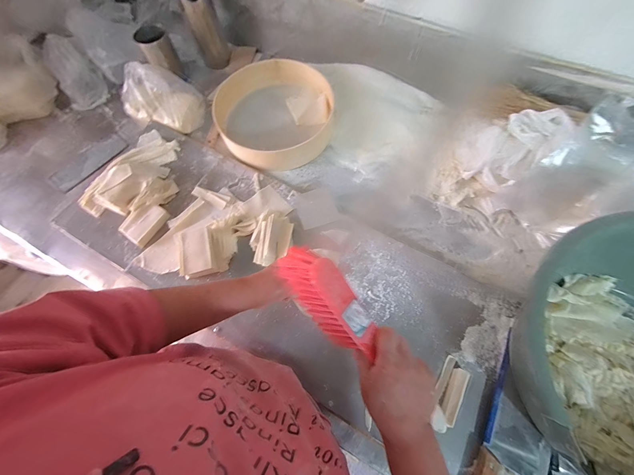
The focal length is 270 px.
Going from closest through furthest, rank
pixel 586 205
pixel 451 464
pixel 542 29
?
pixel 451 464
pixel 542 29
pixel 586 205

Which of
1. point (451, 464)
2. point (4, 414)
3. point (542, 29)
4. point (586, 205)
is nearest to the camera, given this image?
point (4, 414)

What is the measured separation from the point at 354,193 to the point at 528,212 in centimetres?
39.3

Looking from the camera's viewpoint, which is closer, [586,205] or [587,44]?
[587,44]

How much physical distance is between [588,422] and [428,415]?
34.3 cm

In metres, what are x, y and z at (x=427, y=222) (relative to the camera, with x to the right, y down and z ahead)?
(0.256, -0.035, 0.630)

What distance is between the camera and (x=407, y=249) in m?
0.577

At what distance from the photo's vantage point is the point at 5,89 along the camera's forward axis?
0.699 m

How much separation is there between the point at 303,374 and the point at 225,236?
31.6 centimetres

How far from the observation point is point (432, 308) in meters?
0.536

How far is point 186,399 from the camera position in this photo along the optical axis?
0.226 meters

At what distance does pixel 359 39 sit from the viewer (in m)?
0.675

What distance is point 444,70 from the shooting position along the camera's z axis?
0.628 meters

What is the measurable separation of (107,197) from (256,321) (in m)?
0.440

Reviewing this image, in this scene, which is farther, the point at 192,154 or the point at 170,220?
the point at 192,154

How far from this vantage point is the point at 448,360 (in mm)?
503

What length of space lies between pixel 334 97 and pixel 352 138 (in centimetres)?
12.3

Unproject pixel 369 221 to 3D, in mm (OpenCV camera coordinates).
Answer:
(118, -37, 611)

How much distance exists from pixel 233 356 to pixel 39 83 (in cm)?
95.2

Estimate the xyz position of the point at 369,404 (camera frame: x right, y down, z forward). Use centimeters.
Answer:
(6.1, 19.5, 31.7)

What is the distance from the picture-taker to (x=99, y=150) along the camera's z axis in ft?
2.349

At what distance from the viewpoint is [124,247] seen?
59.6 centimetres
